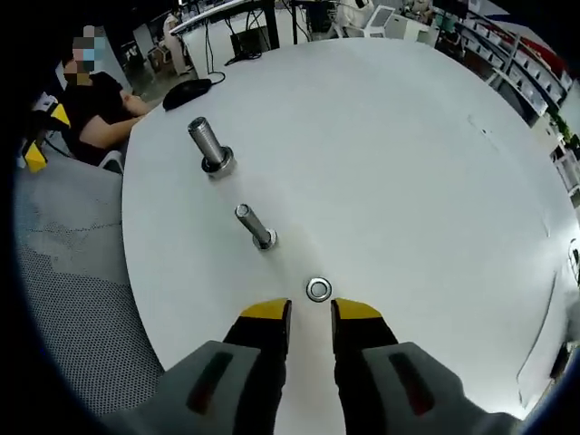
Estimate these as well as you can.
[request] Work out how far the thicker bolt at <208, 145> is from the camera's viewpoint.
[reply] Depth: 15.2 cm.
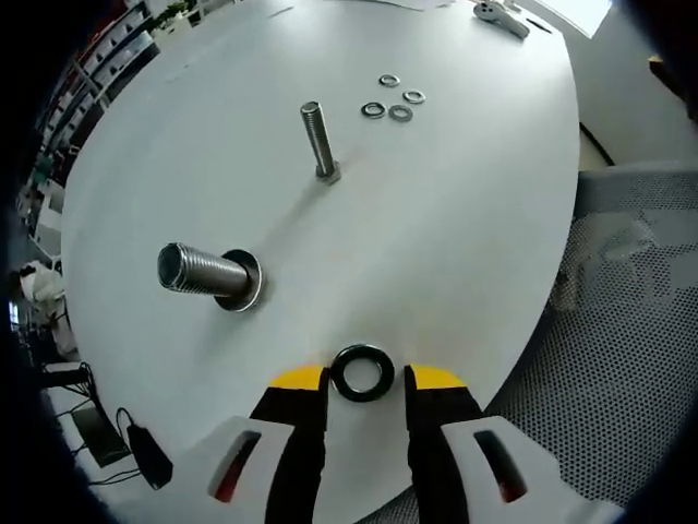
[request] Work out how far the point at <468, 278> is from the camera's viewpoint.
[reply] Depth: 13.6 cm.
